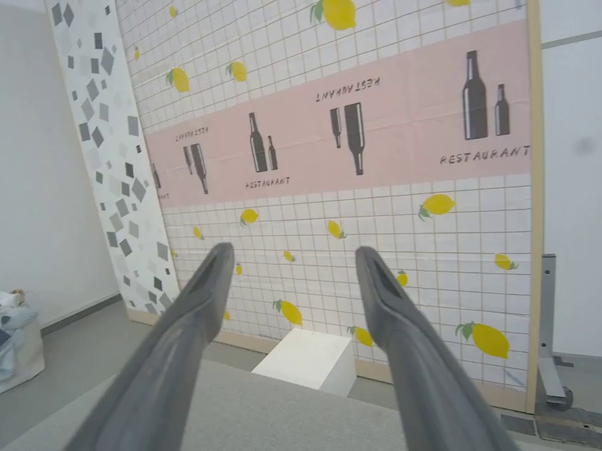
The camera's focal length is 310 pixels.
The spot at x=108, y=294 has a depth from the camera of 2.00 metres.
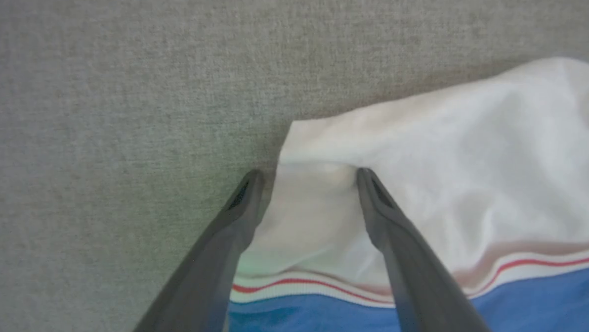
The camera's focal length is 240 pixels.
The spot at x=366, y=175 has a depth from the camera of 0.10 metres.
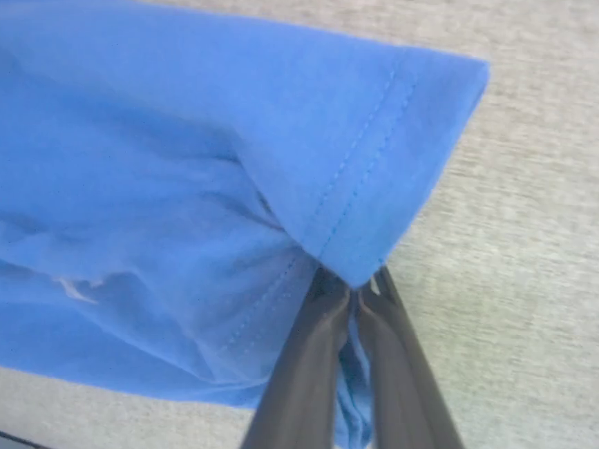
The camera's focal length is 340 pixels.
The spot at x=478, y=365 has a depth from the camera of 0.10 metres.
